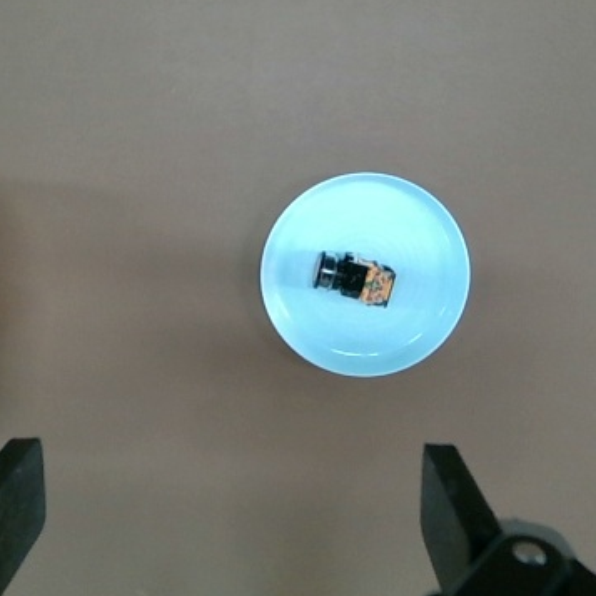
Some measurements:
The plate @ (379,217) lies ahead of the gripper tips, along the gripper axis, by 0.417 metres.
The horizontal and vertical correction to target the plate is 0.103 metres to the right and 0.018 metres up.
